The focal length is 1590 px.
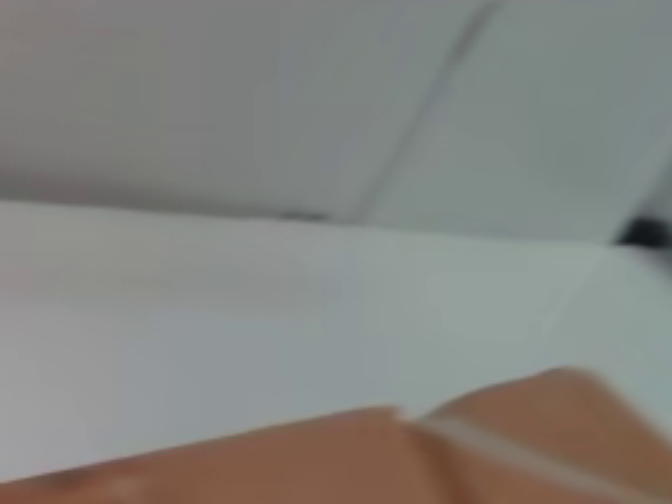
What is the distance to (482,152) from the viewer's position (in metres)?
1.166

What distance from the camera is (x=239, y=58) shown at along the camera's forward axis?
0.938 m

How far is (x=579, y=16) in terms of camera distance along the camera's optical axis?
3.722ft

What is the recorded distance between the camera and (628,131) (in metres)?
1.293

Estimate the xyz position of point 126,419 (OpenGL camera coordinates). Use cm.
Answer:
(-9.7, -7.8, -74.3)

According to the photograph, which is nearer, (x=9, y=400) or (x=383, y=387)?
(x=9, y=400)

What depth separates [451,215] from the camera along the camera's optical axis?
1.195 metres

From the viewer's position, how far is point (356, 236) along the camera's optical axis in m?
1.107

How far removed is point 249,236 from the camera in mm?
1009

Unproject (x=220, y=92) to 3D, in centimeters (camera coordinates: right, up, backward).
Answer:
(-6.8, 9.4, -94.7)

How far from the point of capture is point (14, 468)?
0.665 meters

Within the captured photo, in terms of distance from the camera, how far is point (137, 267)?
35.07 inches

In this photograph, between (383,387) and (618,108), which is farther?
(618,108)

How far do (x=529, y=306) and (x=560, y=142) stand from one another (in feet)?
0.482

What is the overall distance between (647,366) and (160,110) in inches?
17.74

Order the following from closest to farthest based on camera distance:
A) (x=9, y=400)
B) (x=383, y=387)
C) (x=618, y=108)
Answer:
(x=9, y=400)
(x=383, y=387)
(x=618, y=108)

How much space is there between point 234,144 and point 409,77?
13.9 cm

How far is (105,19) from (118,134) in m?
0.083

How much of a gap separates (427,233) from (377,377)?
280 millimetres

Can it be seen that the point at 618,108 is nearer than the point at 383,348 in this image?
No

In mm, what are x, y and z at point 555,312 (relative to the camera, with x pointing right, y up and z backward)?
(164, -45, -1181)

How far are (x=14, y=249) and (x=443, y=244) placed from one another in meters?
0.428

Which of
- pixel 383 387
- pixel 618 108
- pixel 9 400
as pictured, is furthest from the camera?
pixel 618 108
